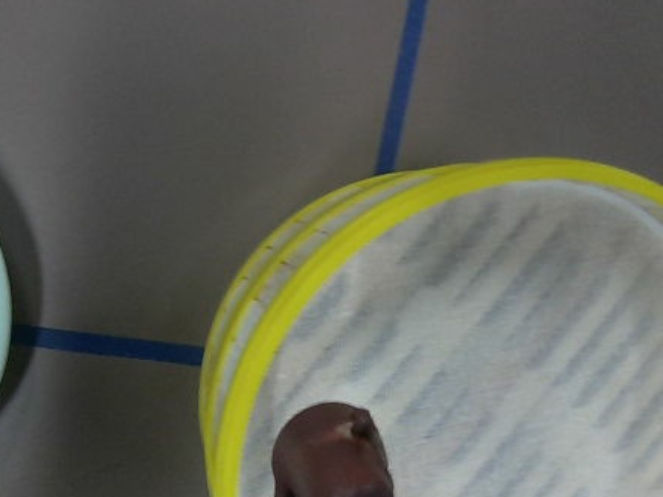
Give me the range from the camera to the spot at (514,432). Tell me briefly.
The camera is 291 millimetres from the spot at (514,432).
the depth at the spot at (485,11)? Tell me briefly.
Around 369 millimetres.
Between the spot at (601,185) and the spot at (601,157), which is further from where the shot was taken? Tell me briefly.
The spot at (601,157), I'd say.
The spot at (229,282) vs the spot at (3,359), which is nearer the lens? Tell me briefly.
The spot at (3,359) is nearer the lens.
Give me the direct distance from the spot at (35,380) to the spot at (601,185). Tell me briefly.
Just about 263 millimetres.
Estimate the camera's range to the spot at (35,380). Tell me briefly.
Approximately 330 millimetres.
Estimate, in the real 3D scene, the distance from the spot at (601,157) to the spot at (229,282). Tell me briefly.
208 millimetres or so.
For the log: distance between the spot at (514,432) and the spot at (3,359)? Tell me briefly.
About 222 millimetres, straight-line.
